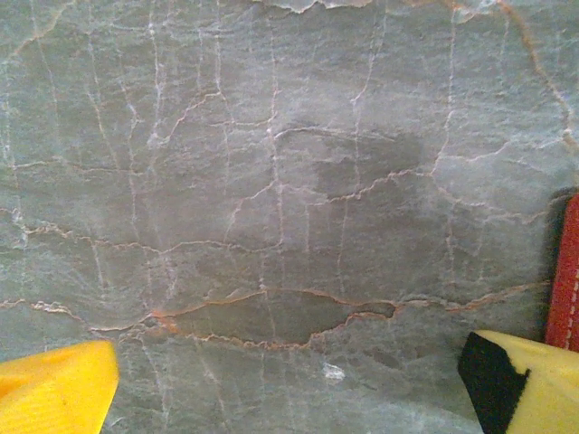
[request] How far off is the spot at pixel column 436, row 183 from whoever took this picture?
[reply] Approx. 0.091 m
[request] Depth estimate for the spot at pixel column 253, row 97, please.
[reply] Approx. 0.098 m
[request] What depth would a depth sensor at the camera report for the spot at pixel column 147, row 278?
[reply] Approx. 0.111 m
